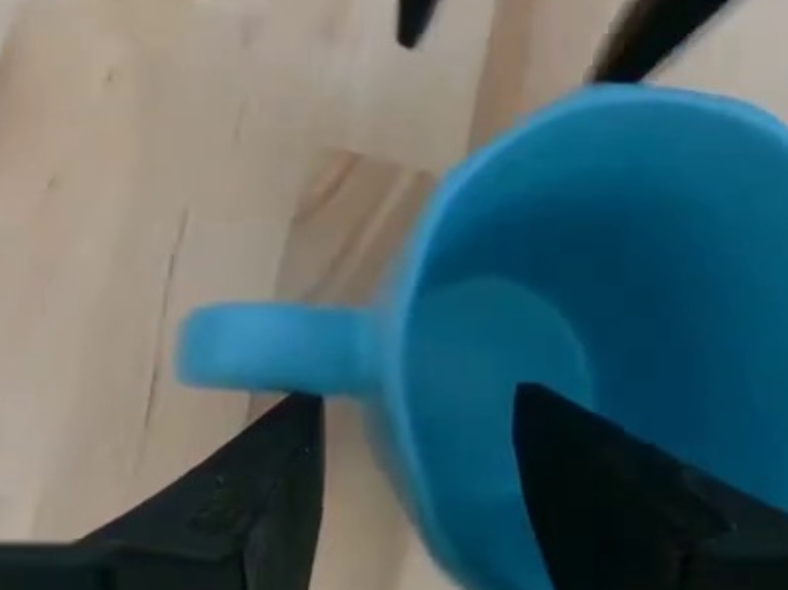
wrist cam up-down from the tool axis to the handle = 1.4 centimeters up
the handle camera depth = 9.7 centimeters
the handle sideways correction = 2.6 centimeters to the left
